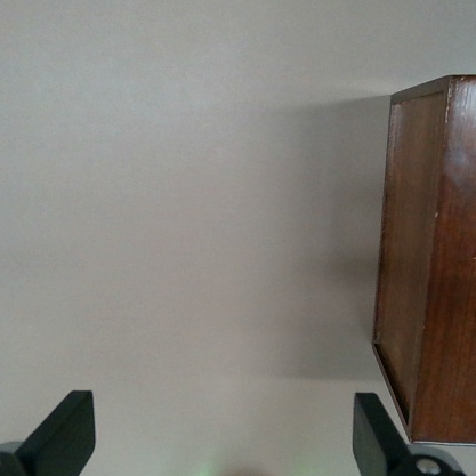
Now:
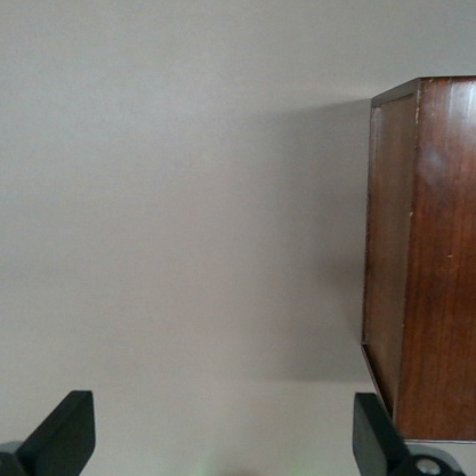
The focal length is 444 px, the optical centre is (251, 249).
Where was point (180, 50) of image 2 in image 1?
[198, 41]
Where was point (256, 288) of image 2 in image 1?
[267, 284]
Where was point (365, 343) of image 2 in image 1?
[377, 342]
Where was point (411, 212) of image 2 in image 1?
[436, 213]
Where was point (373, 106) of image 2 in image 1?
[393, 103]
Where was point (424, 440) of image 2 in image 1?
[439, 442]
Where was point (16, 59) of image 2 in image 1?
[29, 46]
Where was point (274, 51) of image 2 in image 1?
[293, 44]
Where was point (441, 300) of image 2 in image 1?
[463, 303]
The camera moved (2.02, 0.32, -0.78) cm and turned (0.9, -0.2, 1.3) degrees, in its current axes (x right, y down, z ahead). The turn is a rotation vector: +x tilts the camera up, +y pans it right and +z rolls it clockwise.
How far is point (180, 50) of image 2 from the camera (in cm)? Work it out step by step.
Same point in image 1: (198, 41)
Lens distortion: small
With the camera's turn undone = (198, 41) rotated by (-0.9, 0.2, -1.3) degrees = (195, 51)
Shift in x = 195 - 180 = 15 px
Pixels from centre = 195 - 251 = -56 px
Depth = (focal length * move right - pixels from centre * move ahead) / shift = (444 * 2.02 - (-56) * (-0.78)) / 15 = (896.88 - 43.68) / 15 = 853.2 / 15 = 56.9 cm
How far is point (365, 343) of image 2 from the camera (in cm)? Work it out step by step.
Same point in image 1: (377, 342)
Lens distortion: small
With the camera's turn undone = (377, 342) rotated by (-0.9, 0.2, -1.3) degrees = (381, 346)
Shift in x = 381 - 365 = 16 px
Pixels from centre = 381 - 251 = 130 px
Depth = (focal length * move right - pixels from centre * move ahead) / shift = (444 * 2.02 - 130 * (-0.78)) / 16 = (896.88 - (-101.4)) / 16 = 998.28 / 16 = 62.4 cm
